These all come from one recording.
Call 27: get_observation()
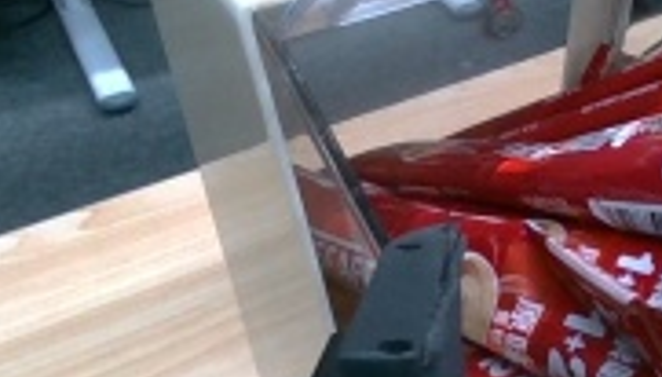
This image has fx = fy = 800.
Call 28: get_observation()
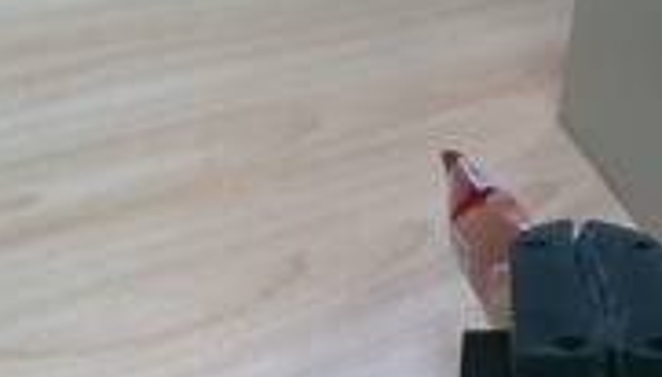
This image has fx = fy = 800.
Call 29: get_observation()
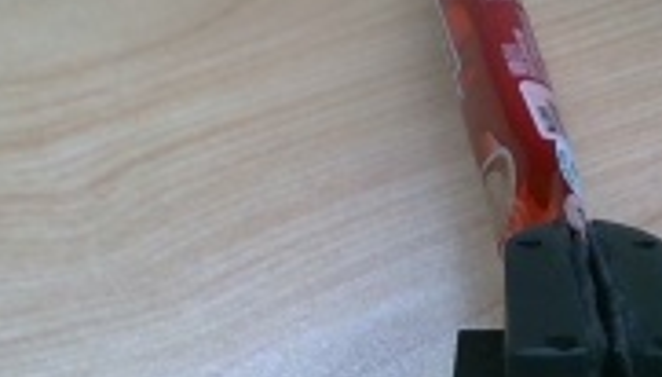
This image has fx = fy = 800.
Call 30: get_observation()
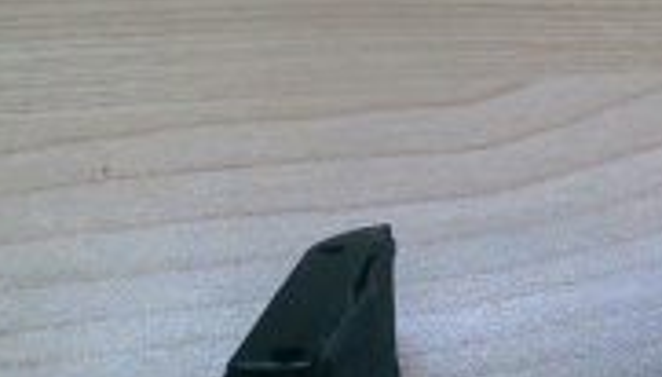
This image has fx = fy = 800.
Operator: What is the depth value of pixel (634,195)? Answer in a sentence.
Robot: I'd say 4.8 inches.
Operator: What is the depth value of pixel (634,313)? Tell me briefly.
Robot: Somewhere near 4.4 inches.
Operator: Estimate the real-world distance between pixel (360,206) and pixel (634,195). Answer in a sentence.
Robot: They're about 1.7 inches apart.
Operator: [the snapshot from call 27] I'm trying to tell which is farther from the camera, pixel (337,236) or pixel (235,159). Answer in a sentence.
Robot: My answer is pixel (235,159).
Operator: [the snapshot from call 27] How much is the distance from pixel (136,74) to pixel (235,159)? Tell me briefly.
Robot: 61.2 inches or so.
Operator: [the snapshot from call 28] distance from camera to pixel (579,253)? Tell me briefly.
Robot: Close to 3.9 inches.
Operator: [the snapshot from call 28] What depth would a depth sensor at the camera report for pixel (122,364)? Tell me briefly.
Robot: 9.5 inches from the camera.
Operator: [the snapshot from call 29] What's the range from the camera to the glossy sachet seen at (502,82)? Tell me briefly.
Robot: Roughly 5.2 inches from the viewpoint.
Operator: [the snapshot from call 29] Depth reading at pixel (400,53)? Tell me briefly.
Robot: About 7.4 inches from the camera.
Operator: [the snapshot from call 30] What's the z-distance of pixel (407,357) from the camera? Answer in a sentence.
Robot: I'd estimate 4.4 inches.
